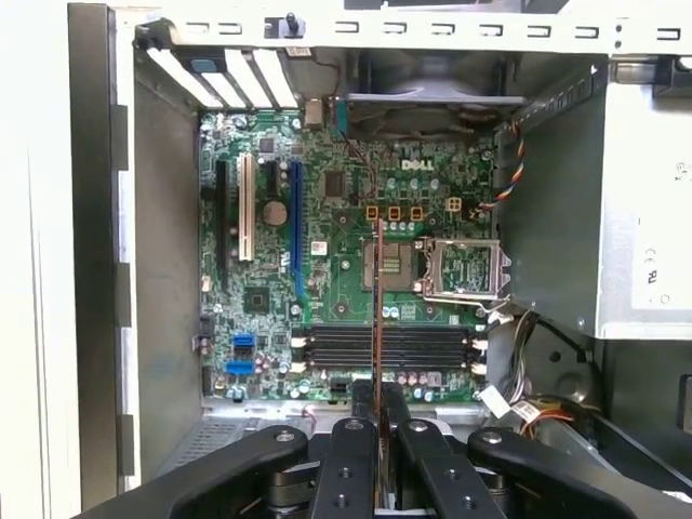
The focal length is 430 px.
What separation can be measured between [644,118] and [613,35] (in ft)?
0.149

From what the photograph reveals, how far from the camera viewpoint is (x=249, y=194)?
0.342 metres

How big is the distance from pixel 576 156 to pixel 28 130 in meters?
0.427

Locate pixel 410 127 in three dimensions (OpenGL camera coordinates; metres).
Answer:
(0.040, 0.087, -0.271)

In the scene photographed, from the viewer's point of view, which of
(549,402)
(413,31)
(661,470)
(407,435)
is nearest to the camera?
(407,435)

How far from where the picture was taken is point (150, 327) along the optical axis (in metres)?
0.280

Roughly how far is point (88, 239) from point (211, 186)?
0.527 feet

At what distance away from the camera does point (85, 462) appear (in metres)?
0.210

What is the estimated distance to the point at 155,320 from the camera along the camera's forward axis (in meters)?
0.286

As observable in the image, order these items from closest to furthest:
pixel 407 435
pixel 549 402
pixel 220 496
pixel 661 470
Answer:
pixel 220 496 → pixel 407 435 → pixel 661 470 → pixel 549 402

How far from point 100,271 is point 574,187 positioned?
0.256m

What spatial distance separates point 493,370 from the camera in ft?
1.222

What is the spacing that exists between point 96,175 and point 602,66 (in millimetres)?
256

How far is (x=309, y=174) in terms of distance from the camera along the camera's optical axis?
35.6cm

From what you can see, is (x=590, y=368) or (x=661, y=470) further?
(x=590, y=368)

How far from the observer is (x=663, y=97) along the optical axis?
0.211 m

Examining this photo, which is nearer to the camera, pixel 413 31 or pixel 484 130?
pixel 413 31

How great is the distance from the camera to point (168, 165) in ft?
1.001

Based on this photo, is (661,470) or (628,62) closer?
(628,62)

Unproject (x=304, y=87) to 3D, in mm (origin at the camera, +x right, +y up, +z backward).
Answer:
(-29, 121, -292)

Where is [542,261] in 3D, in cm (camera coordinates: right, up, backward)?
(13.0, 0.2, -28.2)

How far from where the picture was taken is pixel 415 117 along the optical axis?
0.821 ft

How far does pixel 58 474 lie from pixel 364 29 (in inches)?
17.50
